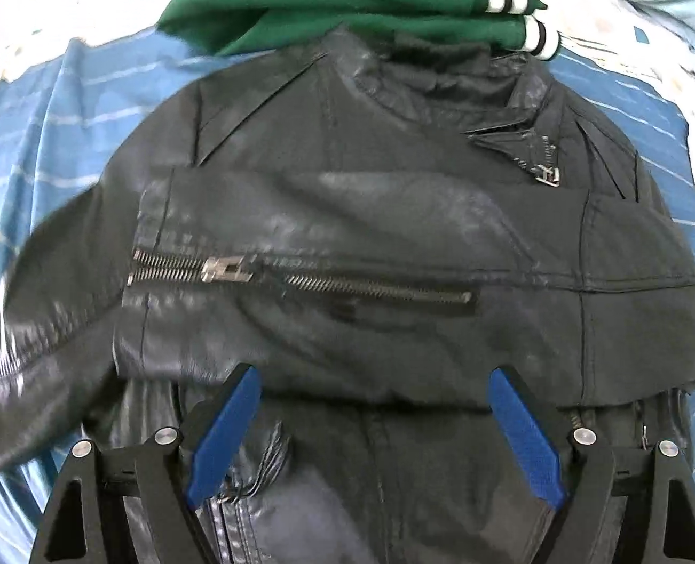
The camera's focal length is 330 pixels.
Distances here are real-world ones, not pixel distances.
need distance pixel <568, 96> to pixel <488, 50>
6.8 cm
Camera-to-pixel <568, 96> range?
16.5 cm
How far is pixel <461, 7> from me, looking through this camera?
15.0 cm
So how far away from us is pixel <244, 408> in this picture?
9.3 cm
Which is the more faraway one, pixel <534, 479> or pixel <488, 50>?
pixel <488, 50>
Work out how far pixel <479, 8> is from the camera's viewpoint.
15.1 cm
